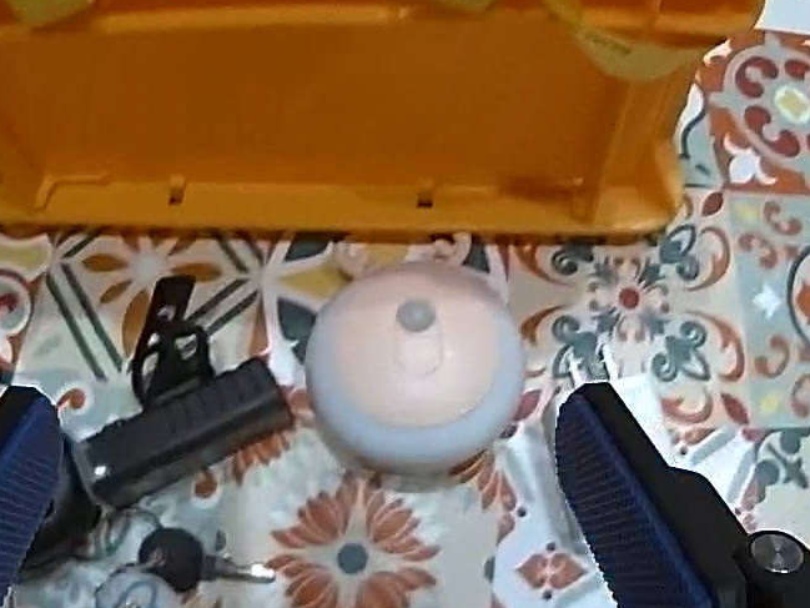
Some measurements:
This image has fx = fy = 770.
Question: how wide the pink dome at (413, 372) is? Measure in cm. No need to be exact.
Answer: 7 cm

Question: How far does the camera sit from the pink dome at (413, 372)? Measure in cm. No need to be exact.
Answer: 23 cm

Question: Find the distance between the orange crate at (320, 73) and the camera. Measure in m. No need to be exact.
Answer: 0.23 m

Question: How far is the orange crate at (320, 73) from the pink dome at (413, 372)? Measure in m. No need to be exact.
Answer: 0.09 m

